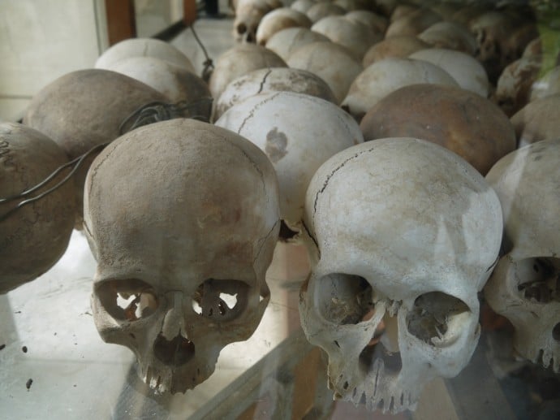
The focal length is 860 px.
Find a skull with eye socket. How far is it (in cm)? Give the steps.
Location: (179, 245)
Edge pixels: (172, 391), (187, 121)
Span in the image = √((187 − 172)² + (391 − 121)²) = 270 px
Actual span ≈ 17.5 cm
Depth = focal length × actual span / span in the image = 860 × 17.5 / 270 = 55.7 cm
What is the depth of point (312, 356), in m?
0.627
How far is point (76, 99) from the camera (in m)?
0.701
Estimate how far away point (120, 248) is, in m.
0.541
